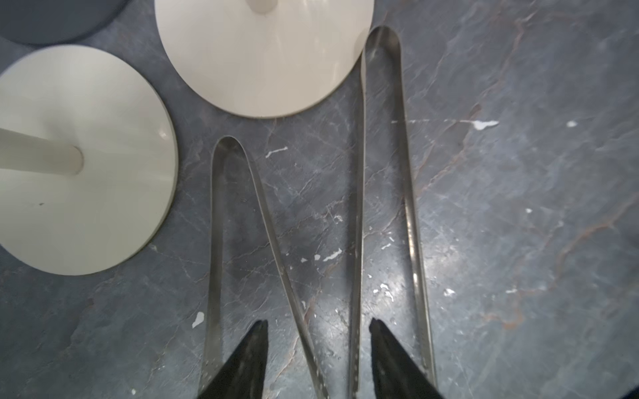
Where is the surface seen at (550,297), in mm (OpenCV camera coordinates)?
(151, 58, 144)

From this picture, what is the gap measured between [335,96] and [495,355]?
189mm

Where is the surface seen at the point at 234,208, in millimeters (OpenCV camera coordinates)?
(-55, 4, 148)

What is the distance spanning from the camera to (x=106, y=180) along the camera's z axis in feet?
0.482

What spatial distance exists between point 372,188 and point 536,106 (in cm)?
11.6

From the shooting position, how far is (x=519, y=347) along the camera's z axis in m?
0.145

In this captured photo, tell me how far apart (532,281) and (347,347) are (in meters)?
0.126

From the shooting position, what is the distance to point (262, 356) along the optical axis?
8.6 centimetres

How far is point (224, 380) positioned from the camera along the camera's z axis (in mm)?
62

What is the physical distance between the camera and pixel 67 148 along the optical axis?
0.483 ft

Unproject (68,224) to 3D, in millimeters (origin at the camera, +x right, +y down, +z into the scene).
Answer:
(-165, 14, 148)

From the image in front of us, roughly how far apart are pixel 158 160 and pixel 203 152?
28mm

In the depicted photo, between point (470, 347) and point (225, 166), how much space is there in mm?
196

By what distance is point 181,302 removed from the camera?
150 mm

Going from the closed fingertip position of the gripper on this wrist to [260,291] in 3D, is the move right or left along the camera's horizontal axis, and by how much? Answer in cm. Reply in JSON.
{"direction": "left", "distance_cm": 3.8}

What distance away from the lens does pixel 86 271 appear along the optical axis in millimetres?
147

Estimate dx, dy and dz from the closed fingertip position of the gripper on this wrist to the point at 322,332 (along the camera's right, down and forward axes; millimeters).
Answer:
(4, 30, 52)

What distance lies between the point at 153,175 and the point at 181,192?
0.76 inches

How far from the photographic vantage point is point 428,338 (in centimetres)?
14.6

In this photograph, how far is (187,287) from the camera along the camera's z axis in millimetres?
149

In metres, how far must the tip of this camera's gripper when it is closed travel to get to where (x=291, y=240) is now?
0.061

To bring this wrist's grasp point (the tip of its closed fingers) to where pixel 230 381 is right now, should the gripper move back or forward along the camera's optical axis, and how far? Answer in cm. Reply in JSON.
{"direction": "back", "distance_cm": 3.4}
